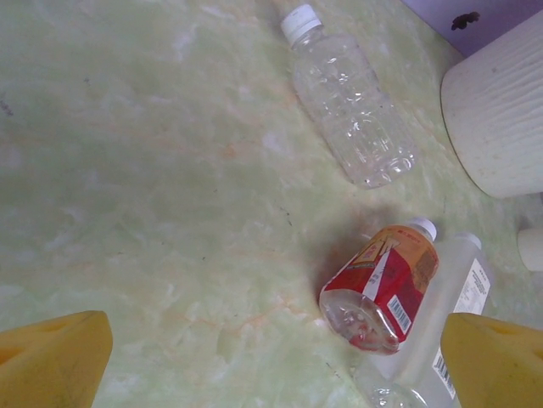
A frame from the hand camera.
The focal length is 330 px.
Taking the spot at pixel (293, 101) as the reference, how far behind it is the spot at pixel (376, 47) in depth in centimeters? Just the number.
10.7

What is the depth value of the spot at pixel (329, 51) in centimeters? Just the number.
26.8

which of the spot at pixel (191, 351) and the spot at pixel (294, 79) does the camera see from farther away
spot at pixel (294, 79)

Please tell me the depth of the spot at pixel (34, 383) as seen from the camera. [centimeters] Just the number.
6.4

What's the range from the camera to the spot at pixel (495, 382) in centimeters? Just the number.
6.9

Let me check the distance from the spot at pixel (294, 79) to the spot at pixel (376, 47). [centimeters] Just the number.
18.1

